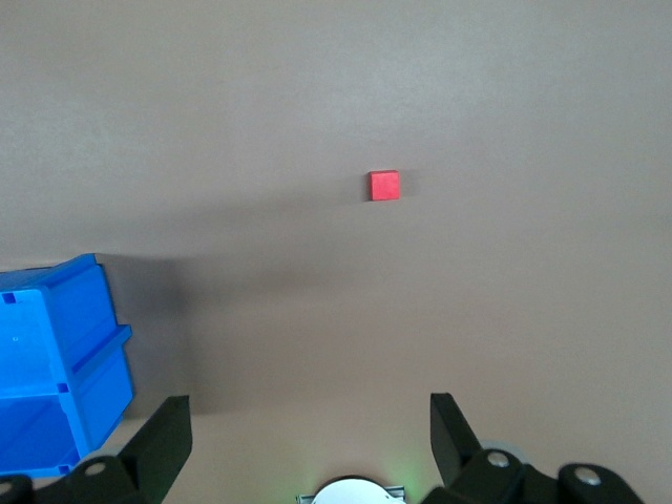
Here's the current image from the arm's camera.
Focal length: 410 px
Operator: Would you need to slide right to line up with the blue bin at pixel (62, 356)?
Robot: No
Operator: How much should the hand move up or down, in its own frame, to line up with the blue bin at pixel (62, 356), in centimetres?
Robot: The TCP, moving up or down in the gripper's frame to center on the blue bin at pixel (62, 356), needs to go 9.1 centimetres down.
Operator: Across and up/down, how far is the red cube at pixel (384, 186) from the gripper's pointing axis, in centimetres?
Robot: You'd move 7.4 centimetres to the right and 10.4 centimetres up.
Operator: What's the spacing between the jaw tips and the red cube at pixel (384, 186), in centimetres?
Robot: Around 39.4 centimetres, I'd say.
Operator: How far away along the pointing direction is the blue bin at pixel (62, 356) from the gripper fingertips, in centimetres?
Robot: It's 28.9 centimetres.
